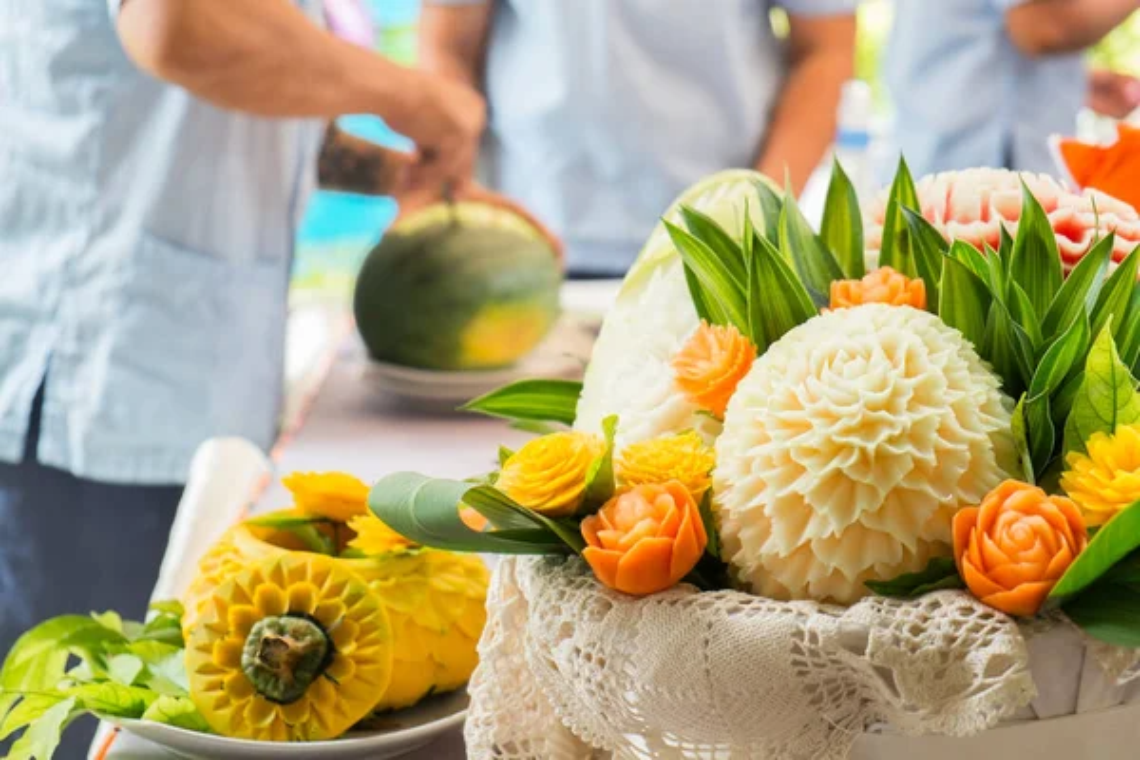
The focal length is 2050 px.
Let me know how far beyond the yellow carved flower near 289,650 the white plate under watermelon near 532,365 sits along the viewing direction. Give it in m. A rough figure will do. Close to 0.8 metres.
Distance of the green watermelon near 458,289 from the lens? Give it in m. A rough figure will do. Around 1.9 metres.
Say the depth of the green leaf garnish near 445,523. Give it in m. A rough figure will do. Roughly 1.1 metres from the viewpoint.
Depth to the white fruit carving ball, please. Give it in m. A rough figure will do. It's roughly 1.0 metres from the lens.
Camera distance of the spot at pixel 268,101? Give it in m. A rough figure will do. About 1.9 metres.
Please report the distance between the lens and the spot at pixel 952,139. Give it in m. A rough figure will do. I'd estimate 2.8 metres.
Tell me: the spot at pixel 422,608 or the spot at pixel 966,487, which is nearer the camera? The spot at pixel 966,487, by the look of it.
